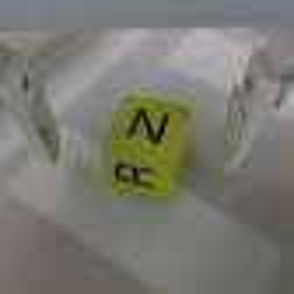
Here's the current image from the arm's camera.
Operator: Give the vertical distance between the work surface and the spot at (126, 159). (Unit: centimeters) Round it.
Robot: Its height is 3 cm.
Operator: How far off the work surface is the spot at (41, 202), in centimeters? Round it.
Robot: Its height is 0 cm.
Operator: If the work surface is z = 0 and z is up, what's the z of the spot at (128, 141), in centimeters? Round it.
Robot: It's 4 cm up.
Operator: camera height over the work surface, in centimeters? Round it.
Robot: The camera is at 17 cm.
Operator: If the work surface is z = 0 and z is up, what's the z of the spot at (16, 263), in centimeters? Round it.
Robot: Its height is 0 cm.
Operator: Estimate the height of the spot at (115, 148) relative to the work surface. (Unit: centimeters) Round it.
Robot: It's 3 cm up.
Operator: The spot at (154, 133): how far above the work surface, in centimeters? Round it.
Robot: Its height is 4 cm.
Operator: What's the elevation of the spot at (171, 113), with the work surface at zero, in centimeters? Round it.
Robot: It's 4 cm up.
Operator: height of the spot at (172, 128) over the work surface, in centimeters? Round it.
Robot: It's 4 cm up.
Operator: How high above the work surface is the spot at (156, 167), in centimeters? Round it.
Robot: Its height is 3 cm.
